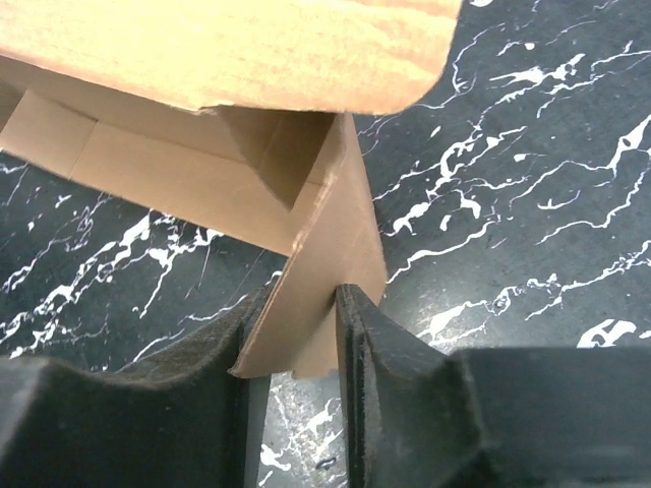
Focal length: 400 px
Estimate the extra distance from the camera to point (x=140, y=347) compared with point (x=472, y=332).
42 millimeters
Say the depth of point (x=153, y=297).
296 millimeters
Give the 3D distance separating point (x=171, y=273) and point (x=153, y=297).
22 millimeters
